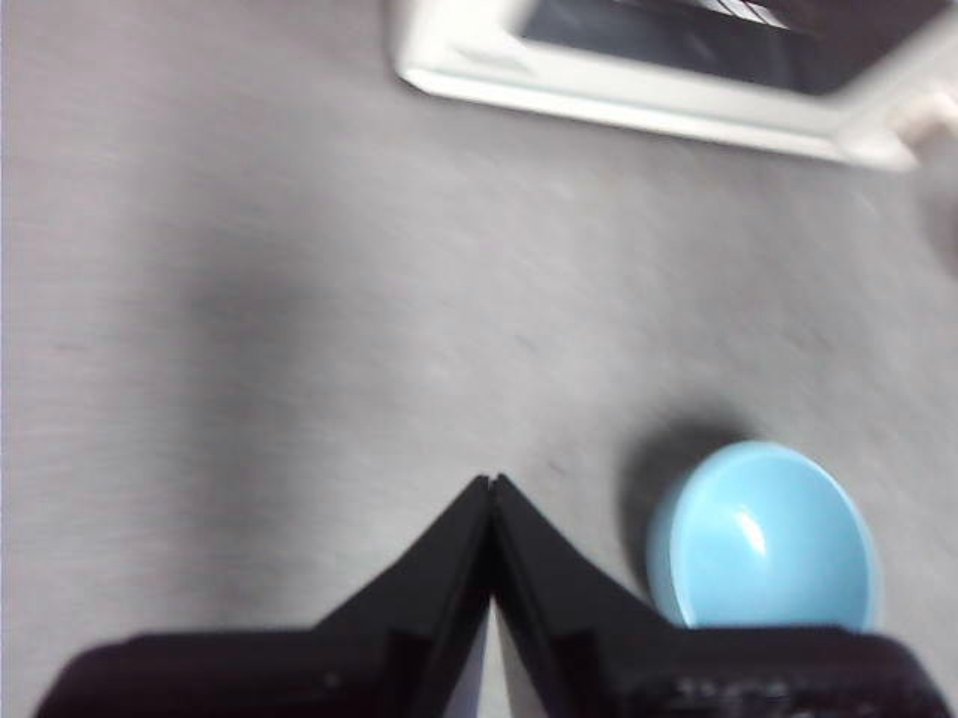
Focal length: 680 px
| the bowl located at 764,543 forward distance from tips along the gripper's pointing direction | 22.3 cm |
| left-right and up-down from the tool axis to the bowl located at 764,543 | right 15.5 cm, then down 16.3 cm |
